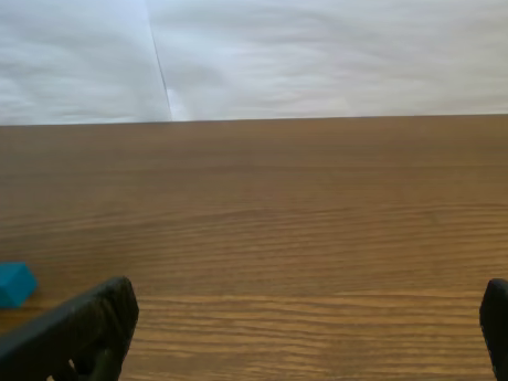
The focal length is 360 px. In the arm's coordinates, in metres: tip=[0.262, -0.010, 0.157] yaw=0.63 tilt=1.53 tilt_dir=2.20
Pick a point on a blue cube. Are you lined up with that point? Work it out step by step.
Blue cube: at (4, 284)
Where the gripper would land if lowered straight down: below the image
Error right in the image ~ -0.256 m
Error up in the image ~ 0.138 m
Image right, in the arm's axes = (cos(yaw), sin(yaw)) = (cos(0.63), sin(0.63)) = (0.808, 0.589)
Image up, in the arm's axes = (-sin(yaw), cos(yaw)) = (-0.589, 0.808)
Move = error right * image right + error up * image up = -0.256 * (0.808, 0.589) + 0.138 * (-0.589, 0.808) = (-0.288, -0.039) m
Target = tip + move = (0.262, -0.010) + (-0.288, -0.039) = (-0.026, -0.049) m
Length of the move = sqrt((-0.288)**2 + (-0.039)**2) = 0.291 m
Lined up (within 0.02 m)? 0.291 >= 0.02, so no
